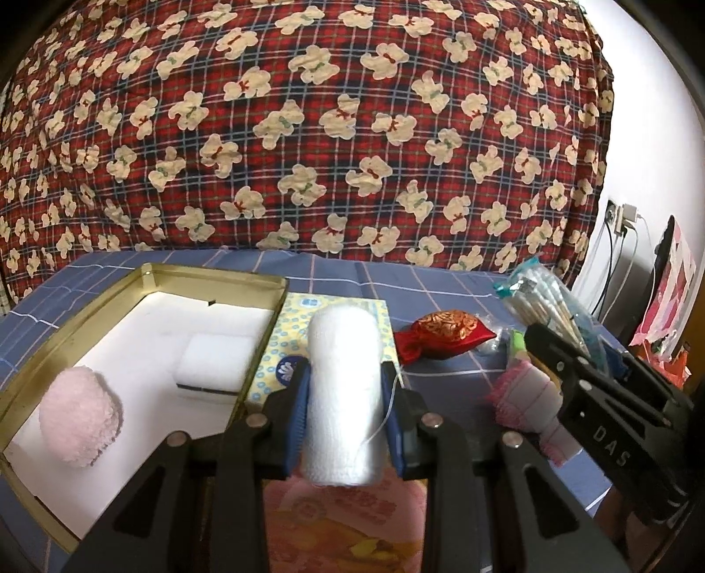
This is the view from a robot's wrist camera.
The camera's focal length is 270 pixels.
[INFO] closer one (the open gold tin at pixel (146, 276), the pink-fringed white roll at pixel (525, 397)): pink-fringed white roll
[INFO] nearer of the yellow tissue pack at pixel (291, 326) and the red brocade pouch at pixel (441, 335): yellow tissue pack
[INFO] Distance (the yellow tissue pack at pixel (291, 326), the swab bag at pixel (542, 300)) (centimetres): 16.9
